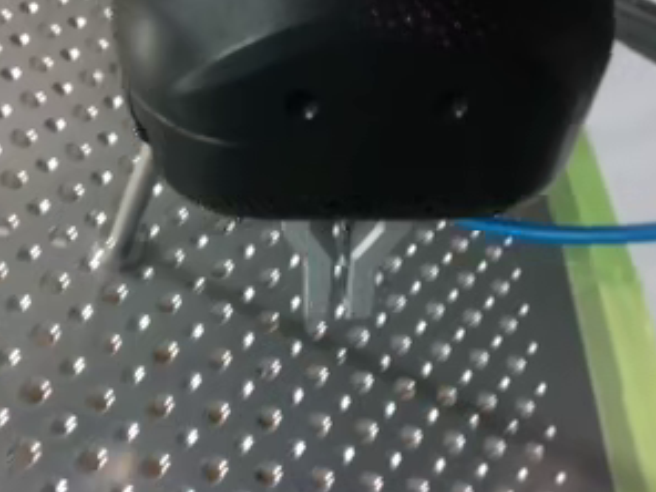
Input: Between the surface at (258, 271) and the surface at (76, 404), which is nearer the lens?
Output: The surface at (76, 404).
Input: What's the straight distance from the surface at (98, 335) over to the surface at (258, 271)?
Output: 70 mm.
Input: What distance separates the surface at (98, 335) from the camera?
Output: 227 mm.
